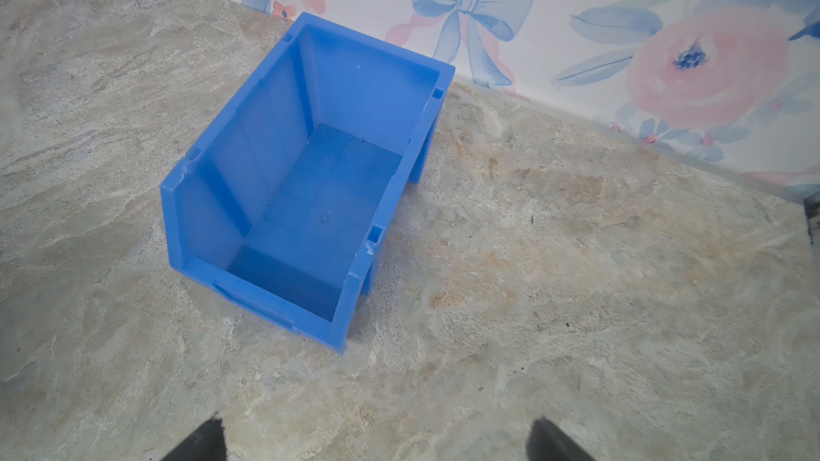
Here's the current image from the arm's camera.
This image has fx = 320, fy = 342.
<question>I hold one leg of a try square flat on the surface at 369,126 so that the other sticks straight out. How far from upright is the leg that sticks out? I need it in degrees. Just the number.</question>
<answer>87</answer>
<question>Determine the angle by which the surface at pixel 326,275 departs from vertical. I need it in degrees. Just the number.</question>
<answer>89</answer>
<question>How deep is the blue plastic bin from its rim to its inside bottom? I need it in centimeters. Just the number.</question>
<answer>11</answer>
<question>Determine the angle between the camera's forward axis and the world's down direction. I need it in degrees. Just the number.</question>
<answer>29</answer>
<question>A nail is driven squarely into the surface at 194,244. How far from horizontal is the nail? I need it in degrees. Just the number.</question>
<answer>1</answer>
